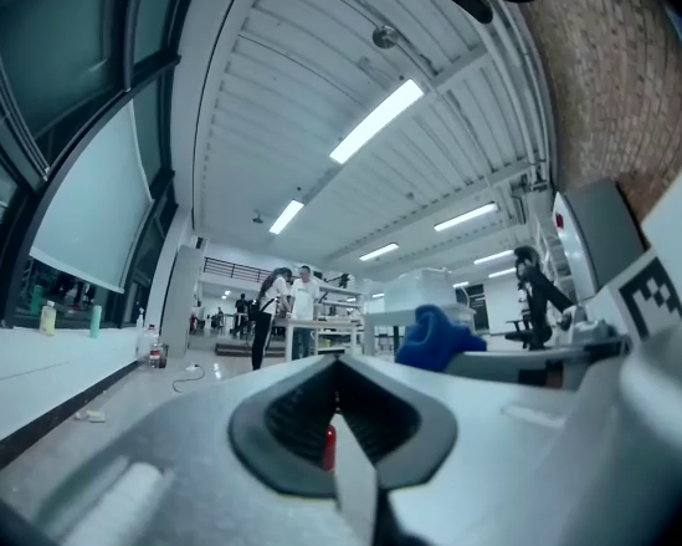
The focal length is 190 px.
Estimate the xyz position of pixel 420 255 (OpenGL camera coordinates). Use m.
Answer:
(2.224, 0.473, -5.048)

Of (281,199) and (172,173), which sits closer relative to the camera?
(172,173)

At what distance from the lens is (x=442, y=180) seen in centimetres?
264.2

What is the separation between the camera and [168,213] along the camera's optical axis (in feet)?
7.80

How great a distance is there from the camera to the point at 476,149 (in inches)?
78.28

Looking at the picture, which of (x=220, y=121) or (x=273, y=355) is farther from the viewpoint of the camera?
(x=273, y=355)

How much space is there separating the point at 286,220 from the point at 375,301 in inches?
129.05

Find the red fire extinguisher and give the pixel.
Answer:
[328, 445]

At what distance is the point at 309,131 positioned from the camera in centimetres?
187.9

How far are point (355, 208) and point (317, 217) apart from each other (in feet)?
2.63

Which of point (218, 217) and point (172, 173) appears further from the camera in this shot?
point (218, 217)

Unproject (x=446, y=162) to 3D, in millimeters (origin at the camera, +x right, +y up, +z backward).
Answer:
(1546, 1572, -2276)

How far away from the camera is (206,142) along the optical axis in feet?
5.90

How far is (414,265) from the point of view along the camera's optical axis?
16.908 feet

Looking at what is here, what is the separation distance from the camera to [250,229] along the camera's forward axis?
4.01 m

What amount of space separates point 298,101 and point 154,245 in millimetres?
2892

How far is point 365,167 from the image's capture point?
2.46 meters

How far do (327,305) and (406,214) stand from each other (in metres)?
2.81
